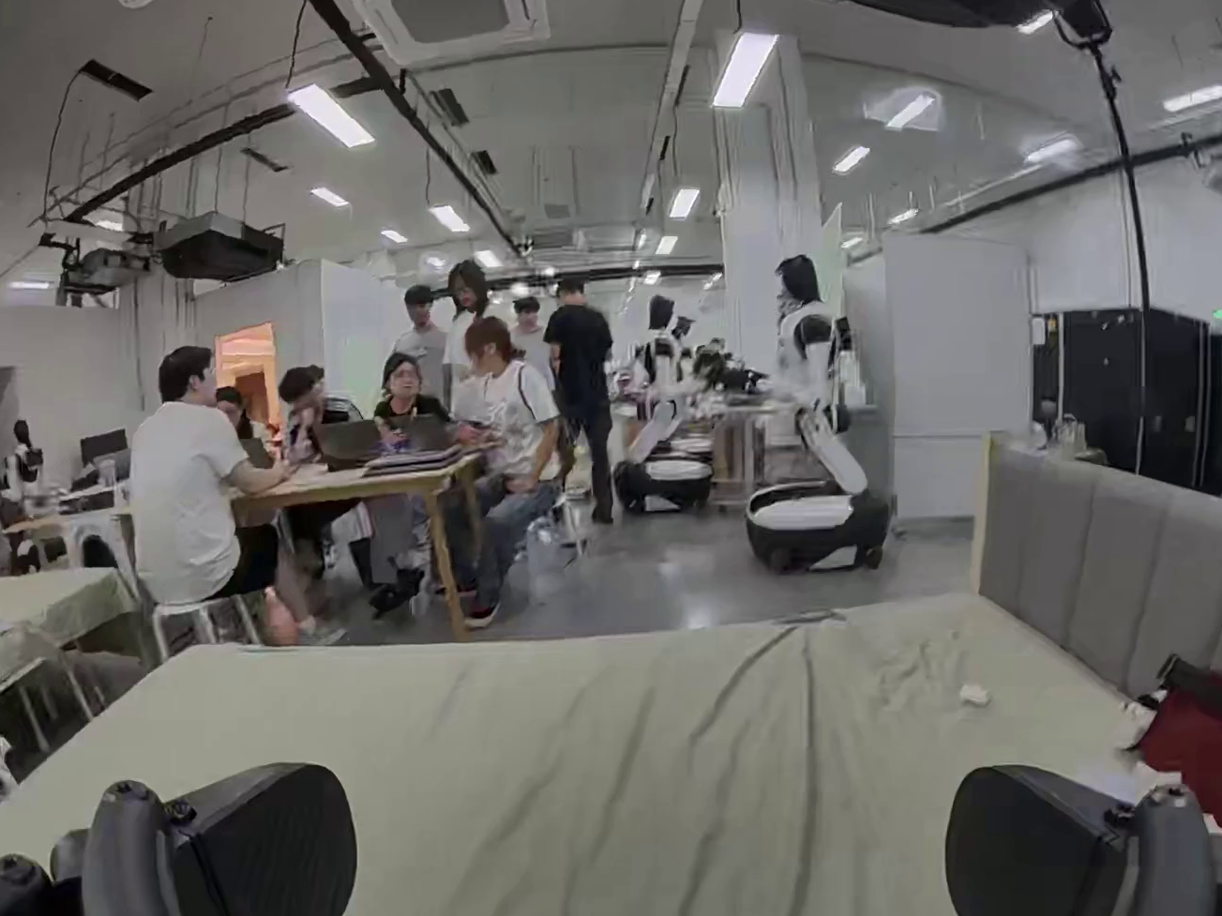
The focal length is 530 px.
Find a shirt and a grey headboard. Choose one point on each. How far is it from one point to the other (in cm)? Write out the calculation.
Shirt: pixel (514, 398), depth ≈ 226.6 cm
Grey headboard: pixel (1101, 593), depth ≈ 70.2 cm
Difference in the image plane ≈ 152.2 cm
Depth difference = 226.6 - 70.2 = 156.4 cm
Straight-line distance = sqrt(difference in the image plane^2 + depth difference^2) = sqrt(152.2^2 + 156.4^2) = 218.2 cm
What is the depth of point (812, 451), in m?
2.579
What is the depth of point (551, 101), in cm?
559.1
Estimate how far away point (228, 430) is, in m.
1.433
